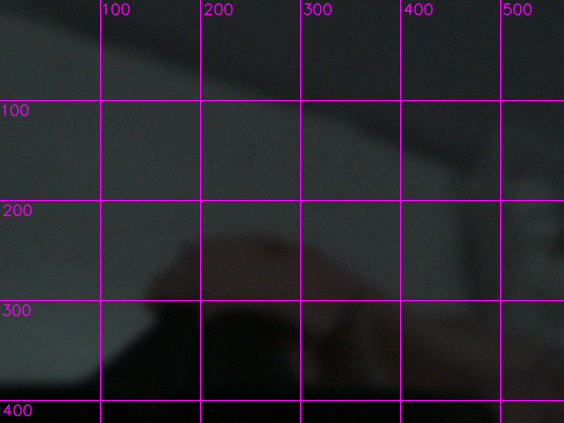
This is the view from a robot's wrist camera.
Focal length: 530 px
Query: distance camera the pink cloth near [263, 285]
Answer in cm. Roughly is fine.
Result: Depth: 13 centimetres.
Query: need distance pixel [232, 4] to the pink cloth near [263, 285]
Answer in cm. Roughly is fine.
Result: Straight line: 61 centimetres.
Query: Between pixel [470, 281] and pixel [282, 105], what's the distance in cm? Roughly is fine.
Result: roughly 39 centimetres
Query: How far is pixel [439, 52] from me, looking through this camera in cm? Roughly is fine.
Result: Around 74 centimetres.
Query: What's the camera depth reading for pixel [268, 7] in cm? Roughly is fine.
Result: Approximately 67 centimetres.
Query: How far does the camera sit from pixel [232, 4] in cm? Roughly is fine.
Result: Somewhere near 67 centimetres.
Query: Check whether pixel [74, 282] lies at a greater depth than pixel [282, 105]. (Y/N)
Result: N
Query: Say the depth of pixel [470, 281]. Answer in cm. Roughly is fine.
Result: Its depth is about 83 centimetres.
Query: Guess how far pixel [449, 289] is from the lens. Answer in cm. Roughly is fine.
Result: Approximately 80 centimetres.
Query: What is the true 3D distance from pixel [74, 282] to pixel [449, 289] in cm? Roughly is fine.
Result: Around 54 centimetres.
